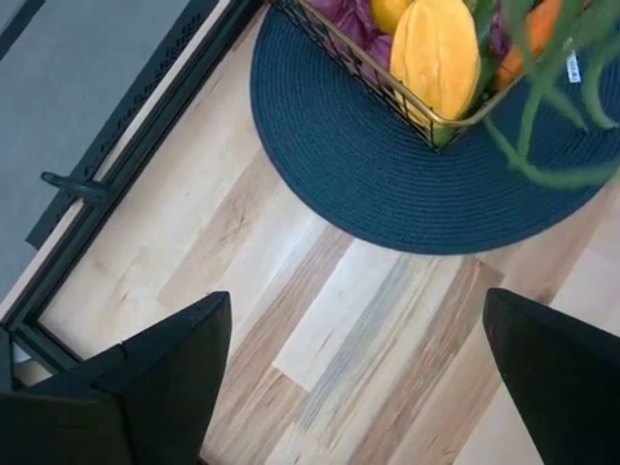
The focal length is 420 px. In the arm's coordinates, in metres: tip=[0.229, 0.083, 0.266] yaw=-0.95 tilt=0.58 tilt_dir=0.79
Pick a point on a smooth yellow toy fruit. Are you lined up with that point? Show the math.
Smooth yellow toy fruit: at (434, 58)
Going straight down, the gripper lands at: (366, 323)
Gap right in the picture ≈ 0.058 m
Gap up in the picture ≈ 0.197 m
Picture right, in the arm's axes = (cos(yaw), sin(yaw)) = (cos(-0.95), sin(-0.95)) = (0.582, -0.813)
Picture up, in the arm's axes = (-sin(yaw), cos(yaw)) = (0.813, 0.582)
Move = gap right · picture right + gap up · picture up = 0.058 · (0.582, -0.813) + 0.197 · (0.813, 0.582) = (0.194, 0.067) m
Goal = tip + move = (0.229, 0.083) + (0.194, 0.067) = (0.423, 0.150) m
Length of the move = √(0.194² + 0.067²) = 0.205 m
Lined up (within 0.02 m)? 0.205 ≥ 0.02, so no
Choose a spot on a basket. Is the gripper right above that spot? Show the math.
Basket: at (439, 129)
Going straight down, the gripper lands at: (366, 323)
Gap right in the picture ≈ 0.063 m
Gap up in the picture ≈ 0.150 m
Picture right, in the arm's axes = (cos(yaw), sin(yaw)) = (cos(-0.95), sin(-0.95)) = (0.582, -0.813)
Picture up, in the arm's axes = (-sin(yaw), cos(yaw)) = (0.813, 0.582)
Move = gap right · picture right + gap up · picture up = 0.063 · (0.582, -0.813) + 0.150 · (0.813, 0.582) = (0.159, 0.036) m
Goal = tip + move = (0.229, 0.083) + (0.159, 0.036) = (0.388, 0.119) m
Length of the move = √(0.159² + 0.036²) = 0.163 m
Lined up (within 0.02 m)? 0.163 ≥ 0.02, so no
